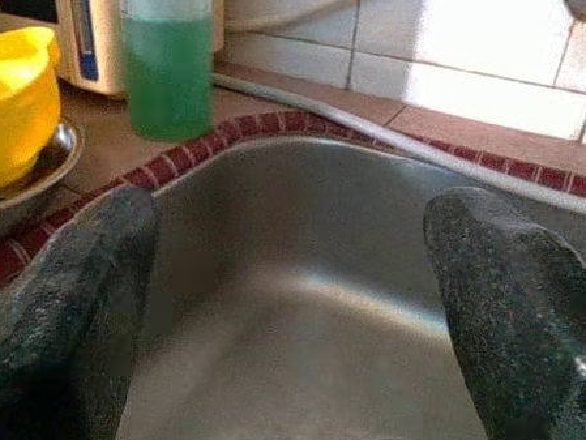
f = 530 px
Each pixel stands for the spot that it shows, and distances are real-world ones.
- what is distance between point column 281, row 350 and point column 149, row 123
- 8.0 in.
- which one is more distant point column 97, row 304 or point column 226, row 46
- Point column 226, row 46.
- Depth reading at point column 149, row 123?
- 14.0 in.
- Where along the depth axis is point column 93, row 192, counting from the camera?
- 11.7 in.
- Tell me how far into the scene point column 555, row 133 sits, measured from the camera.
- 16.6 in.
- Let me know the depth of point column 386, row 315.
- 17.7 in.
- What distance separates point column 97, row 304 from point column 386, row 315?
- 15.9 in.
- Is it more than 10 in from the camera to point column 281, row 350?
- Yep.
